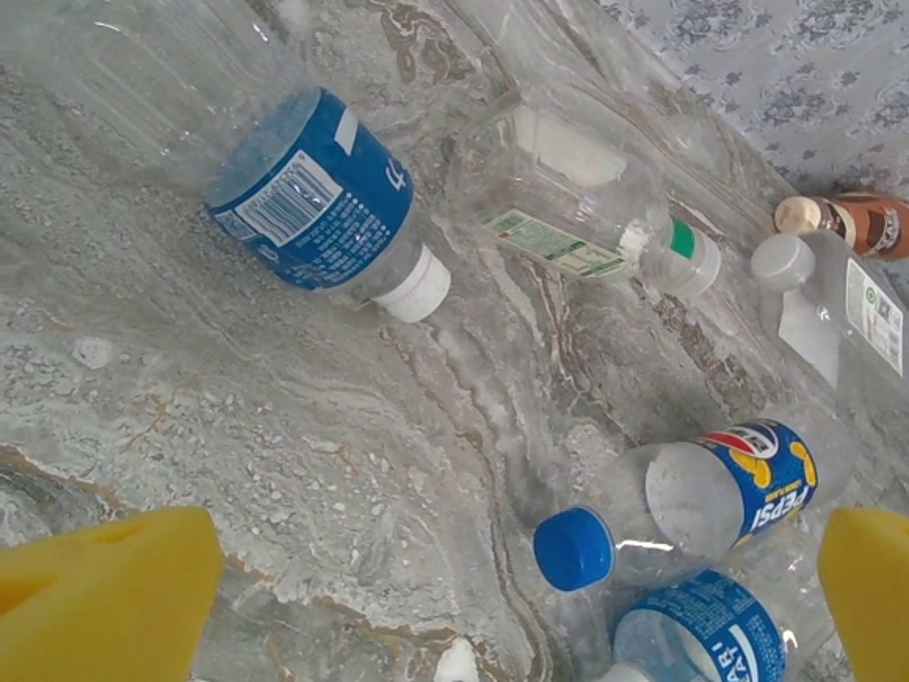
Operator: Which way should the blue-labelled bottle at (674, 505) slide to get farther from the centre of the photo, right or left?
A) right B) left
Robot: A) right
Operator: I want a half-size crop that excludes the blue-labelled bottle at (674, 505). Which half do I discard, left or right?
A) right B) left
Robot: A) right
